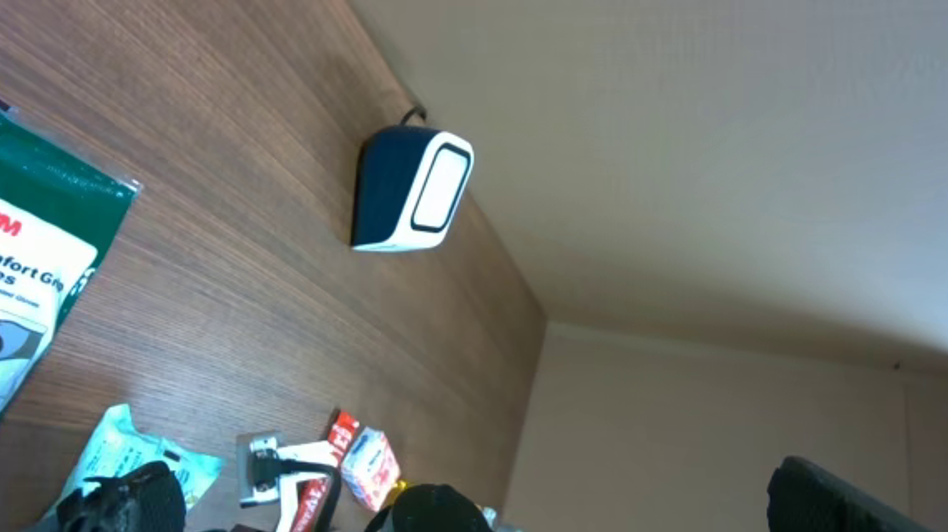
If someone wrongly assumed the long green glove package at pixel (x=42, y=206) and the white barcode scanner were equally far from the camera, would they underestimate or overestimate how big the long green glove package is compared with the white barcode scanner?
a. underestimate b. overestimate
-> b
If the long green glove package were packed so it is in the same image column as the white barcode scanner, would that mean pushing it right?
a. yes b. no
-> a
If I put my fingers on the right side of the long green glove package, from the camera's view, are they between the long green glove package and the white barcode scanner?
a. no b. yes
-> b
